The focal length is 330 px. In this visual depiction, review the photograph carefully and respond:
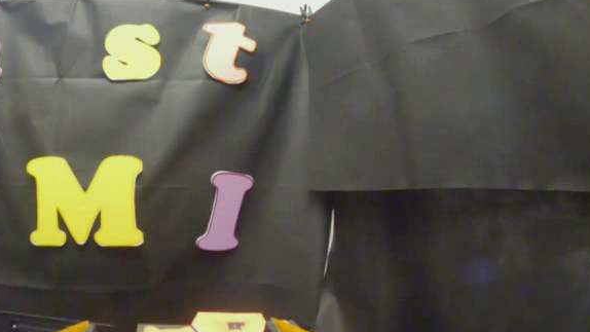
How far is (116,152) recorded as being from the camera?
884 millimetres

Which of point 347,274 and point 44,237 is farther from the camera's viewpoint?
point 347,274

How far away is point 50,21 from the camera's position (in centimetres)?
82.4

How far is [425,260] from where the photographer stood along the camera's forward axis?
2.513 feet

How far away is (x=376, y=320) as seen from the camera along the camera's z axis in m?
0.834

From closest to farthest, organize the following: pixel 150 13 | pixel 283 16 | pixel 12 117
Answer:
pixel 12 117
pixel 150 13
pixel 283 16

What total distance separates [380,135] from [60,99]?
0.954 meters

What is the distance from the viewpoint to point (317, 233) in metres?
1.089

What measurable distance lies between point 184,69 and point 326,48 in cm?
50.3

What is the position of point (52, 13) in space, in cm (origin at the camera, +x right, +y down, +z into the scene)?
(-78.4, -67.3, 82.8)

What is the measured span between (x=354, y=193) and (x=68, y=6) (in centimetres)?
124.0

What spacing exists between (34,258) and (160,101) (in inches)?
27.83

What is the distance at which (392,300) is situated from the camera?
0.815m

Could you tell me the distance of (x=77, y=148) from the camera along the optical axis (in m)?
0.826

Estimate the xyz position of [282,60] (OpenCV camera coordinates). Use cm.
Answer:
(-2.4, -45.2, 119.1)

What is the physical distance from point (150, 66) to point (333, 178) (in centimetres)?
72.1

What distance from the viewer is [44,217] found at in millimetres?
749

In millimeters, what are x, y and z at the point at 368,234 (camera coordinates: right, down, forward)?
(228, 223, 954)

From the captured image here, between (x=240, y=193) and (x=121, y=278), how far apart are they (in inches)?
19.14

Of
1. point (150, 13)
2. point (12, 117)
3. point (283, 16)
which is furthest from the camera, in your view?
point (283, 16)

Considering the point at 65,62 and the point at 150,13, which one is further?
the point at 150,13

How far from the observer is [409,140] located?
2.582 ft

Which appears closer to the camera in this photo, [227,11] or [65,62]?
[65,62]
